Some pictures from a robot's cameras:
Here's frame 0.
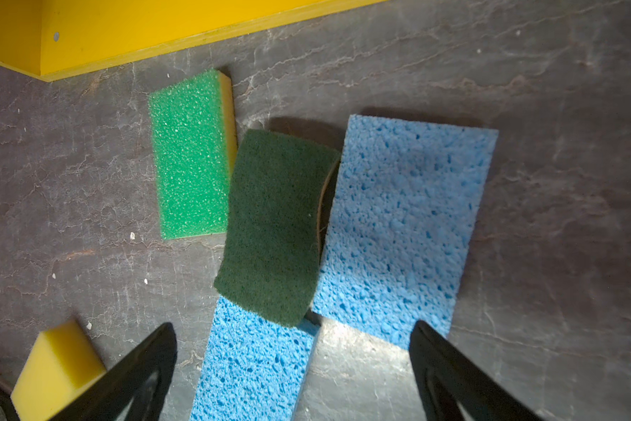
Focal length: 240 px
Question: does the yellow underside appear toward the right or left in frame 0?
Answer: left

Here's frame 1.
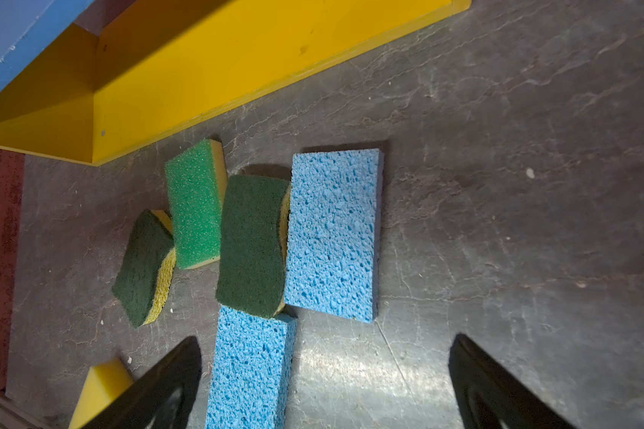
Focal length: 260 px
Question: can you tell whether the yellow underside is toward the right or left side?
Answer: left

